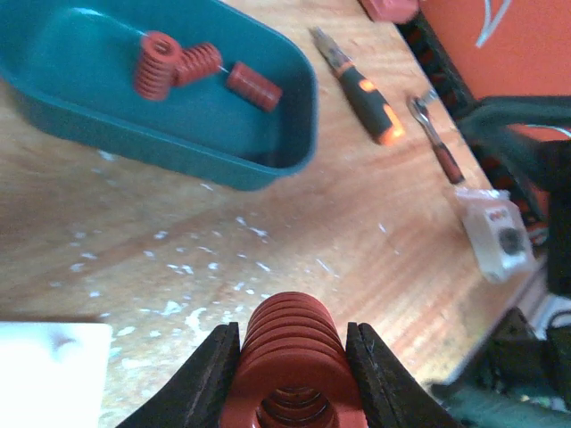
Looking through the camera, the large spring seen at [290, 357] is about 3.0 inches away.
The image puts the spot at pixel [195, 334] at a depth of 10.6 inches.
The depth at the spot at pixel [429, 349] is 15.2 inches.
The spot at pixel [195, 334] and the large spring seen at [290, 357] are 8.4 inches apart.
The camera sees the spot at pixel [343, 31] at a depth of 20.7 inches.
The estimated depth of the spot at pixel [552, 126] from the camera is 4.7 inches.
